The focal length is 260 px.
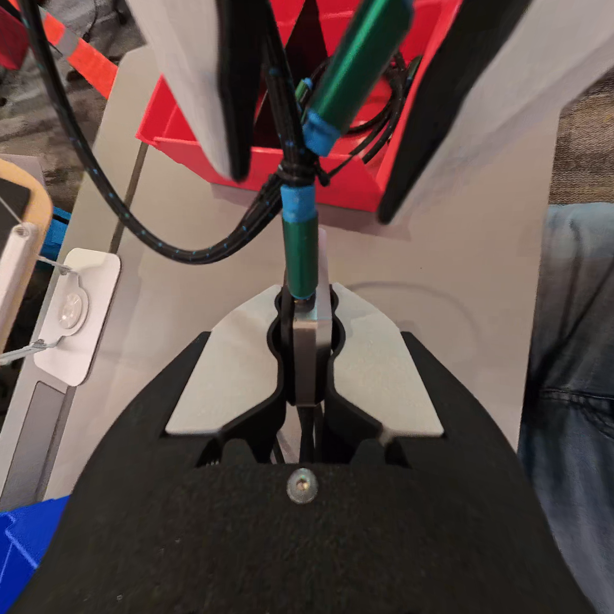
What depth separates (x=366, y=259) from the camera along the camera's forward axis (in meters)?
0.280

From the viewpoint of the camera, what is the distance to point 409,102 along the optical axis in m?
0.237

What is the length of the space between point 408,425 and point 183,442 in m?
0.054

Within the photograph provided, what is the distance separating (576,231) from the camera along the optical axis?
0.295m

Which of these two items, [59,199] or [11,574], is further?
[59,199]

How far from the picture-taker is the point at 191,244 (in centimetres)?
38.1

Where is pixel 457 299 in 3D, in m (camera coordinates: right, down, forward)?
(0.140, -0.007, 0.240)

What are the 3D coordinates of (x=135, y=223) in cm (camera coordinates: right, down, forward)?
(-6.9, -3.4, 10.3)

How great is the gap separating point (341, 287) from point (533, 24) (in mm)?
97

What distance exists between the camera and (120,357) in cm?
39.6

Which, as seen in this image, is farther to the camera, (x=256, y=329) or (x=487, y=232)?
(x=487, y=232)

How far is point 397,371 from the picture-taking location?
0.256 ft

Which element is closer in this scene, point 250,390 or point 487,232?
point 250,390

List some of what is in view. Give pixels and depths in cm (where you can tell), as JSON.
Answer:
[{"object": "thin grey metal switch", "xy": [312, 352], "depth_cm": 8.7}, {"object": "red bin", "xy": [265, 159], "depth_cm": 23.7}, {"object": "grey table", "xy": [432, 265], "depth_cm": 25.3}, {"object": "black braided cable", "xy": [99, 186]}]

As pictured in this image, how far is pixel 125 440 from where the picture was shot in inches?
2.37

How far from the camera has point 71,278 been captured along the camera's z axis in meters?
0.469

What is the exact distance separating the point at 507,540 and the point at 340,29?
1.430 ft

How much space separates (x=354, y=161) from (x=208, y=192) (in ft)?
0.907
